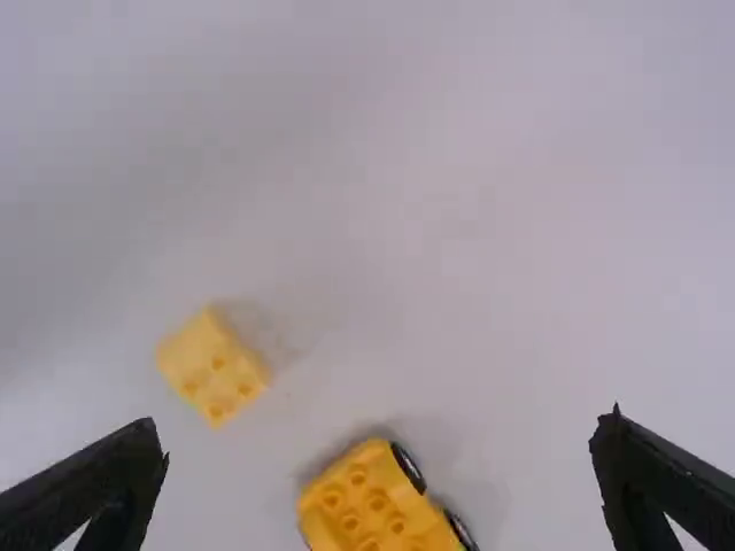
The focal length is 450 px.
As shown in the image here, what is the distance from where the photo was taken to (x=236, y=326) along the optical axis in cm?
22.1

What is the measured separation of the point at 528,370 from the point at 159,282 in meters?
0.194

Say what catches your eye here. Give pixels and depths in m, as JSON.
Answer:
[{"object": "studded yellow block", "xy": [214, 367], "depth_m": 0.198}]

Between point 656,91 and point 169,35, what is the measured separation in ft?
0.799

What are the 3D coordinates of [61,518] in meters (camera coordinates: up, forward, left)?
(-0.035, 0.066, 0.047)

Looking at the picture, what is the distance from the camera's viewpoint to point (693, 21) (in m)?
0.231

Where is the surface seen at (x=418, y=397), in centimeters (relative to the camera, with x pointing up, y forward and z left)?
(-6.2, 23.4, -2.1)

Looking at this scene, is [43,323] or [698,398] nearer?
[43,323]

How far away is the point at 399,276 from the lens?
0.744 feet

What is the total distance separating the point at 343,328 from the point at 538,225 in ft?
0.371

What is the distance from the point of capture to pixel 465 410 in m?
0.238

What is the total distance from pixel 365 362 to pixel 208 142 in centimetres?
13.1

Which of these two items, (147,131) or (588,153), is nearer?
(147,131)

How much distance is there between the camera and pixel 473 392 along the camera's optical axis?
0.778 ft

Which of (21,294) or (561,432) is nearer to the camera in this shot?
(21,294)

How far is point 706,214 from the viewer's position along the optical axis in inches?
9.51

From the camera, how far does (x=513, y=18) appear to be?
22.0cm

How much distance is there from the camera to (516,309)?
9.25 inches
